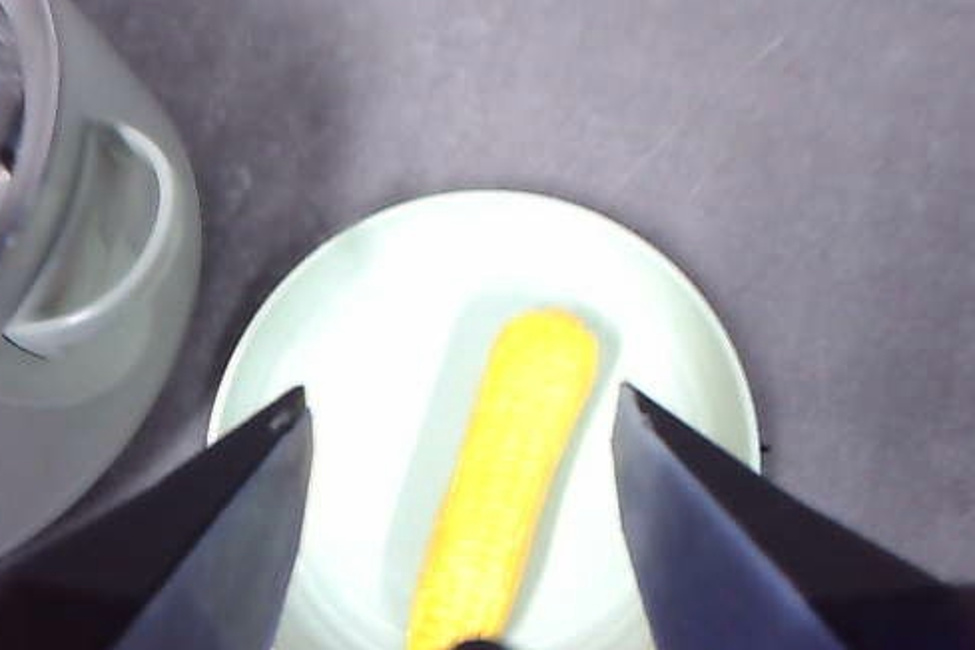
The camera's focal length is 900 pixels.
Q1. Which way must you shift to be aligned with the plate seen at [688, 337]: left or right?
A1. right

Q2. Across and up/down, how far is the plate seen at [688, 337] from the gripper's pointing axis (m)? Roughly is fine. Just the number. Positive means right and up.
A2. (0.09, -0.09)

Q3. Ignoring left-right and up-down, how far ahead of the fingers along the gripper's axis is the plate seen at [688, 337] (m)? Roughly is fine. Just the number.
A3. 0.19

